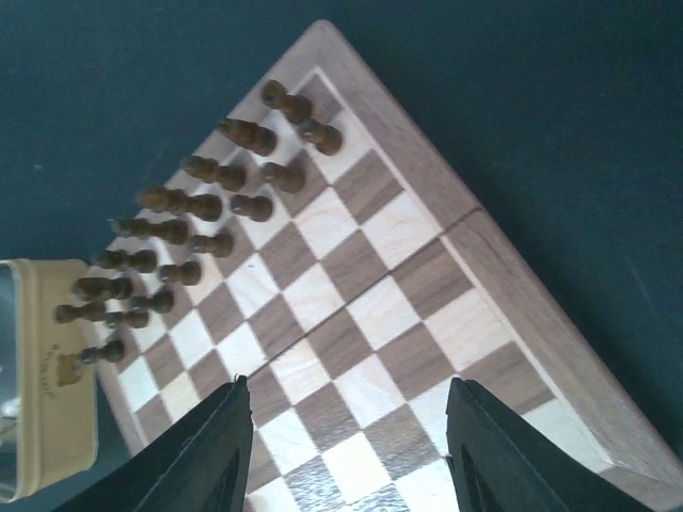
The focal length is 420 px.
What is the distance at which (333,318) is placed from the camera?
0.748ft

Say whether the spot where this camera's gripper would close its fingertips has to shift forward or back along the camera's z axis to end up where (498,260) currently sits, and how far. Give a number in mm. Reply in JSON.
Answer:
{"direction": "forward", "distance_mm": 97}

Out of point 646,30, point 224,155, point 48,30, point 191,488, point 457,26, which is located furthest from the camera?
point 48,30

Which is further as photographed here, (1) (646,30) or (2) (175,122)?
(2) (175,122)

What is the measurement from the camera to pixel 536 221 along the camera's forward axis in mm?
208

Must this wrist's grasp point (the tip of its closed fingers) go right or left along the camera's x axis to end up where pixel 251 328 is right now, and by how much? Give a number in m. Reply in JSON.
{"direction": "left", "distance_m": 0.054}

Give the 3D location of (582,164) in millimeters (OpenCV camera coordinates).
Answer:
(118, -45, 200)

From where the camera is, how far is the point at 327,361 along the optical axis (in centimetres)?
23.0

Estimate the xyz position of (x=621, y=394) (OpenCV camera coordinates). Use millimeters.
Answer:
(118, 57, 171)

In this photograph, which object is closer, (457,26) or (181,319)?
(457,26)

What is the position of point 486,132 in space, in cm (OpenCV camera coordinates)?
(7.8, -6.6, 21.9)

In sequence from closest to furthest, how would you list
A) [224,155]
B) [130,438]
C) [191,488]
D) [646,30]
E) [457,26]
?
1. [191,488]
2. [646,30]
3. [457,26]
4. [224,155]
5. [130,438]

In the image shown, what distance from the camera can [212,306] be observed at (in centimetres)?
26.5

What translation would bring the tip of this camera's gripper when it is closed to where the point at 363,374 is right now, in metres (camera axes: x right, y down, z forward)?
(0.011, 0.029, 0.125)

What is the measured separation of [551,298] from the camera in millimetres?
184

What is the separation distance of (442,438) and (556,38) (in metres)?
0.206

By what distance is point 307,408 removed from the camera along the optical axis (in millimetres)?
234

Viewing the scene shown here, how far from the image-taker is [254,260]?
0.827 feet

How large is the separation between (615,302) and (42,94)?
0.496 meters

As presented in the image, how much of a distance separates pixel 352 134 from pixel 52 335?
28.1cm

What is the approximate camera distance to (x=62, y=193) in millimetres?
379

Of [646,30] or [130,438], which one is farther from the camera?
[130,438]

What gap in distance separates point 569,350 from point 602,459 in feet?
0.152

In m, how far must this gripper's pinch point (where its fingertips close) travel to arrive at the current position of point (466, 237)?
0.126

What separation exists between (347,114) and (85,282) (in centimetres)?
20.0

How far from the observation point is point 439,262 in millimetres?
204

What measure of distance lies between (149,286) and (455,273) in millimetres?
208
